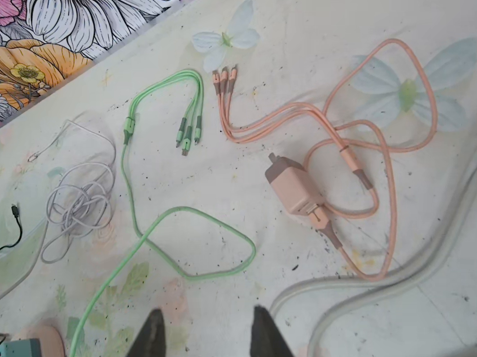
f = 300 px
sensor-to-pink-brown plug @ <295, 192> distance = 26.9 cm
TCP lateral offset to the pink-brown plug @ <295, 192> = right 7.6 cm
